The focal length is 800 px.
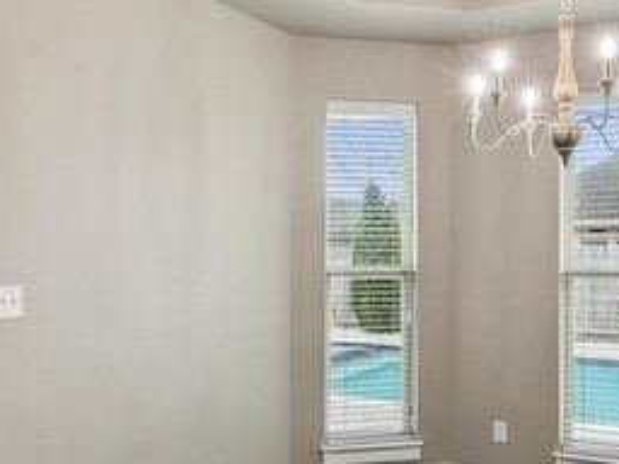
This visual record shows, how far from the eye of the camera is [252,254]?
4393 mm

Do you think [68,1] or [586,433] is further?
[586,433]

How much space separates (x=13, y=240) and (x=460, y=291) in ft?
8.95

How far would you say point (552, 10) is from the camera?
422 centimetres

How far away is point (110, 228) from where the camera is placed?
3464mm

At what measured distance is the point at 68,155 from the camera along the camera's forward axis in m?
3.27

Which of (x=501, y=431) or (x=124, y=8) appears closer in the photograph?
(x=124, y=8)

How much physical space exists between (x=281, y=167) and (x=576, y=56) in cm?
178

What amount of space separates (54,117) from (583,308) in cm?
301

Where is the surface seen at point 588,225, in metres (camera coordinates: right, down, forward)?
(1.58, -0.03, 4.48)

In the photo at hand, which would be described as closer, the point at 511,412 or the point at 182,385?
the point at 182,385

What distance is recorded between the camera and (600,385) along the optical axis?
4432 millimetres

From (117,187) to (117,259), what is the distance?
317mm

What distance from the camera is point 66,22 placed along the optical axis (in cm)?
327

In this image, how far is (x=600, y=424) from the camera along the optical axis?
4.44 meters

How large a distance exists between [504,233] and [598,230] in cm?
54

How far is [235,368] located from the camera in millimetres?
4228

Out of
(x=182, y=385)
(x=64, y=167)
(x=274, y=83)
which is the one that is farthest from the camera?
(x=274, y=83)

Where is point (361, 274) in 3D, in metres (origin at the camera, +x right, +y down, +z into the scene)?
(0.31, 0.26, 4.77)

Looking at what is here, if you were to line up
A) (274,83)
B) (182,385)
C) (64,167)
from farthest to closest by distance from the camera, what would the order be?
(274,83)
(182,385)
(64,167)

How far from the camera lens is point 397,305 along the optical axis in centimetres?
482

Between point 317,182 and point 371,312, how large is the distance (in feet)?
2.79

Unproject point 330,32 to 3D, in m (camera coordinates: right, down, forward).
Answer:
(0.12, -1.16, 4.64)
